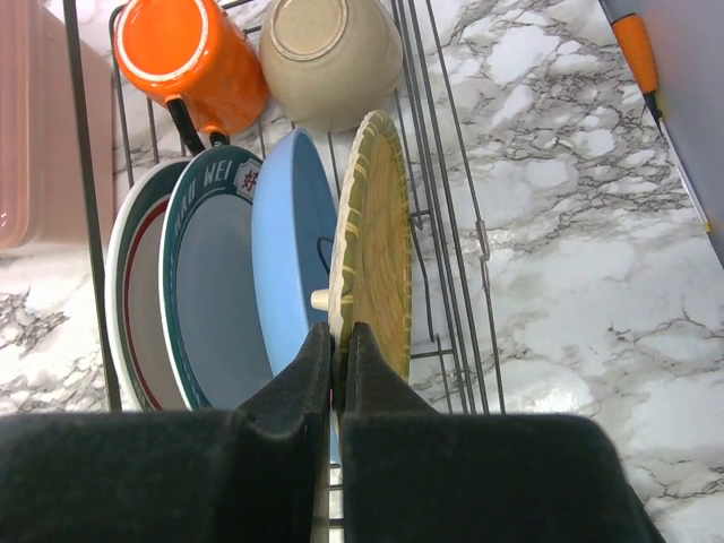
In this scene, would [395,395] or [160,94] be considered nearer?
[395,395]

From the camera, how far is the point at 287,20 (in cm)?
31.0

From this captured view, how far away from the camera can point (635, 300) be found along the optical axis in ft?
1.097

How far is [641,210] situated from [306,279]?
0.937ft

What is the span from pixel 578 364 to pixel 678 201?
14.4cm

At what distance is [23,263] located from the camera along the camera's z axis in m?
0.454

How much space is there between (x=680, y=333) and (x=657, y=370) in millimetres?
32

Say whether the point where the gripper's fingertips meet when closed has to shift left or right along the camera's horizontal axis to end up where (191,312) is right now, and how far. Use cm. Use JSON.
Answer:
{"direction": "left", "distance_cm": 8.1}

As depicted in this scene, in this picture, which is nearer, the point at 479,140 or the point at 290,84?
the point at 290,84

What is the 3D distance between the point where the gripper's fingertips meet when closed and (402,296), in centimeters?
11.2

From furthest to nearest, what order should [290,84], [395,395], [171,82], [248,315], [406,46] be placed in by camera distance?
[406,46] → [290,84] → [171,82] → [248,315] → [395,395]

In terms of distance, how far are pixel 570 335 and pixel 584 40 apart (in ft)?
0.769

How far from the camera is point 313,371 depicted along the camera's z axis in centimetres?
9.9

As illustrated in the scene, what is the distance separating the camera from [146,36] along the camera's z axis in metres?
0.306

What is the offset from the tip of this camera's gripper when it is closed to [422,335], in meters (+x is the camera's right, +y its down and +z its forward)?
(0.053, 0.031, 0.217)

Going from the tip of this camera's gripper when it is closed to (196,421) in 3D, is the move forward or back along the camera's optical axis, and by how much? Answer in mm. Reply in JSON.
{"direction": "back", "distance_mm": 115}

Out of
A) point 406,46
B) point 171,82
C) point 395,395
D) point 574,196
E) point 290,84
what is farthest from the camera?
point 406,46

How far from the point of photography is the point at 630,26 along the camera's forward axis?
0.347 m

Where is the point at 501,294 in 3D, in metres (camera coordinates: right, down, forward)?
(0.109, 0.017, 0.355)

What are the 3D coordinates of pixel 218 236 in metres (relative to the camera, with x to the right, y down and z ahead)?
(-0.086, -0.022, 0.262)

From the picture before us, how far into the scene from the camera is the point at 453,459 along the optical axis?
1.24 inches

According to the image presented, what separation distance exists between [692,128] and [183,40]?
0.374m

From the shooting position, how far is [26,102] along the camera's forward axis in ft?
1.074

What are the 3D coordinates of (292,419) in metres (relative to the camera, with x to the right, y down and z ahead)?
(-0.012, 0.024, 0.072)

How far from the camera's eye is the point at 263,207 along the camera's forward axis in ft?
0.634

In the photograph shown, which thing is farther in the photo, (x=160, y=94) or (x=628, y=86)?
(x=628, y=86)

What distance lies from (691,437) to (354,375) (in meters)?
0.346
